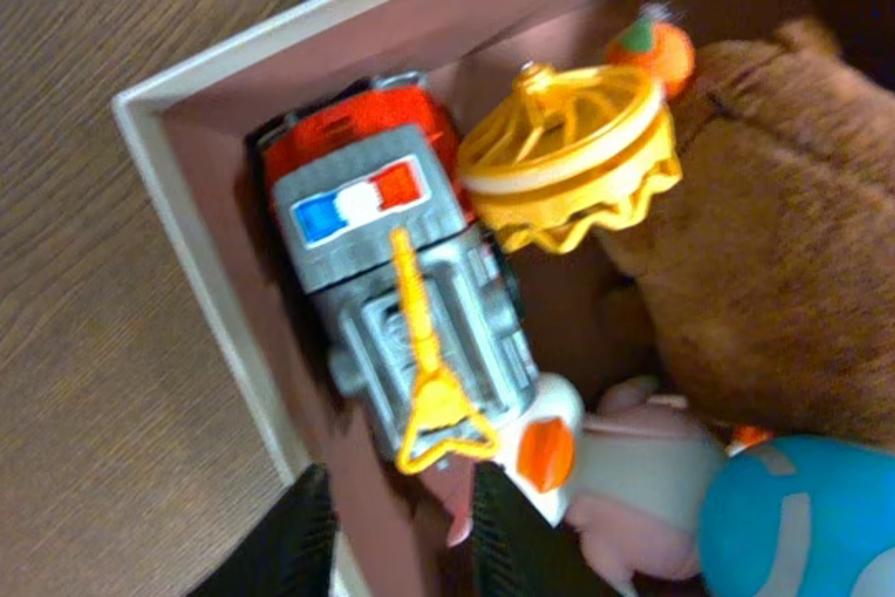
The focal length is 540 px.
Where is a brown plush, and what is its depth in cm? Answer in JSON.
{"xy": [779, 254], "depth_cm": 11.7}
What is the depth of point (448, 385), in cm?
12.1
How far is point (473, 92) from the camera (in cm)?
18.5
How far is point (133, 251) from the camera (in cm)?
20.0
